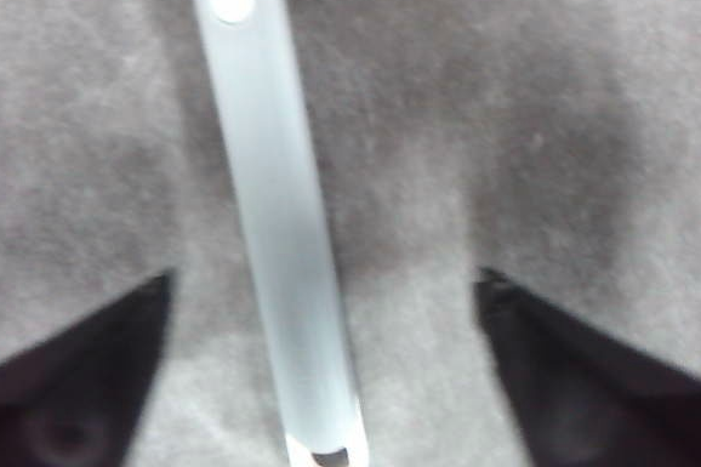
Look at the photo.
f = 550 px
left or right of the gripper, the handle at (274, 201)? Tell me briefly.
Left!

